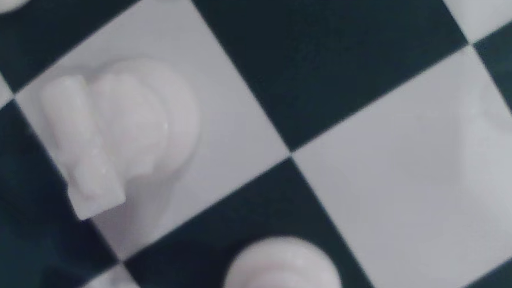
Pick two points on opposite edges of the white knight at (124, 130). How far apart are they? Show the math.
Actual span ≈ 1.8 cm
Edges: (98, 72), (146, 179)
Span in the image = √((146 − 98)² + (179 − 72)²) = 117 px
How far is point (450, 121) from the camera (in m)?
0.12
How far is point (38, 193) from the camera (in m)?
0.13
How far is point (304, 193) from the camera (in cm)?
12.6
